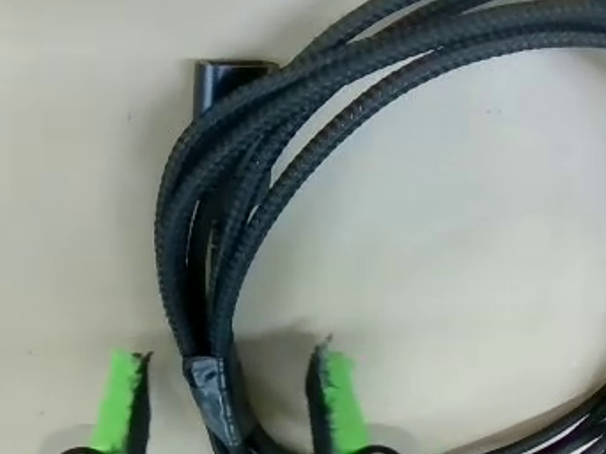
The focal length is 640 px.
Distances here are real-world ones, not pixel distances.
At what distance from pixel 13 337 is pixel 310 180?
0.286 feet

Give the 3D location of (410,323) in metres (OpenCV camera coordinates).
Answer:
(0.029, 0.026, 0.169)

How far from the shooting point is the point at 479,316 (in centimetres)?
17.1

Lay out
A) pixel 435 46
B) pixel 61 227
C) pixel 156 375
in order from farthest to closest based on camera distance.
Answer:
pixel 156 375 → pixel 61 227 → pixel 435 46

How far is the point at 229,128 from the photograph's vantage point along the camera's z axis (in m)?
0.124

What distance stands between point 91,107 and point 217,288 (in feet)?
0.160

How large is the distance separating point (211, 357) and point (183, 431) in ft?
0.140

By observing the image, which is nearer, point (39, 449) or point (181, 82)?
point (181, 82)

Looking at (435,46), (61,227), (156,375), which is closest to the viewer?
(435,46)

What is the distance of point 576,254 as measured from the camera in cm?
16.9

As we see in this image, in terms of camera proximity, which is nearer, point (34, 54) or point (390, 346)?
point (34, 54)

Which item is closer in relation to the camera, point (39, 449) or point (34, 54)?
point (34, 54)

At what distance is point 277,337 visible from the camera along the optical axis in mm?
164

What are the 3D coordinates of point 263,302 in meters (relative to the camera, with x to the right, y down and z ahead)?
(-0.010, 0.019, 0.160)

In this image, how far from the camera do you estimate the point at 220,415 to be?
0.499 feet

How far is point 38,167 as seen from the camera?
13.8 cm

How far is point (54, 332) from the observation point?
0.509 ft

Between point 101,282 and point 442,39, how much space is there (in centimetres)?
9.7

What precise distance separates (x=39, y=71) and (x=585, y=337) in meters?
0.167

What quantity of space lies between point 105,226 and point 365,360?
0.078 metres

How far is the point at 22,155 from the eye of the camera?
0.446 ft

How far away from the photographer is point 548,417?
0.631 ft

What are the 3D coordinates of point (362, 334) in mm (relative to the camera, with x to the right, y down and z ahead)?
(16, 28, 168)
